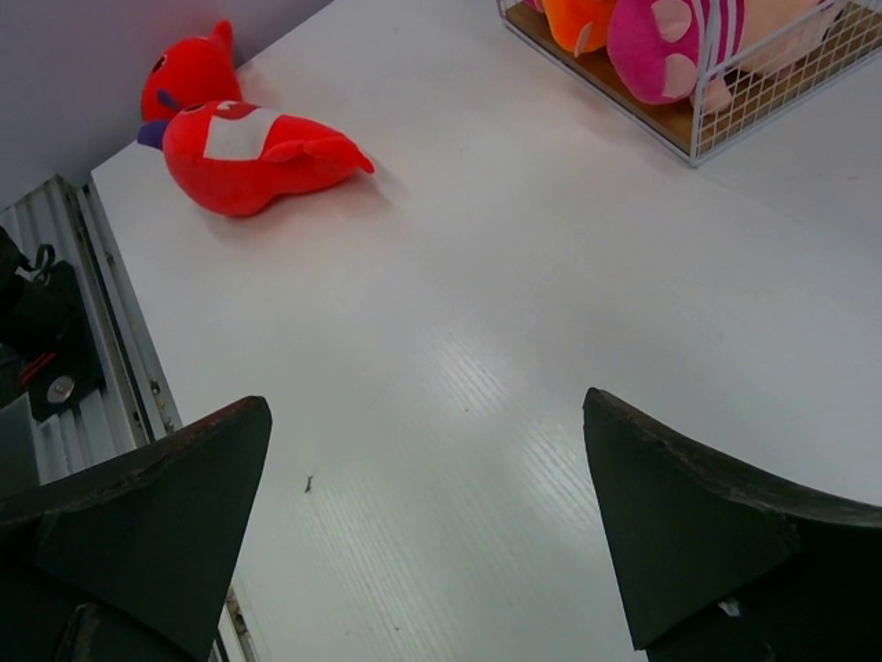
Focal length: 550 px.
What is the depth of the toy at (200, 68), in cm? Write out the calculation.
Real size ≈ 9.5 cm
Edges: (144, 84), (232, 60)
Size in the image = √((232 - 144)² + (84 - 60)²) = 91 px
Distance from the camera = focal length × real size / size in the image = 550 × 9.5 / 91 = 57.4 cm
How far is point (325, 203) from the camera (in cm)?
52.6
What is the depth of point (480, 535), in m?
0.332
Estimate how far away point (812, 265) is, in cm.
35.3
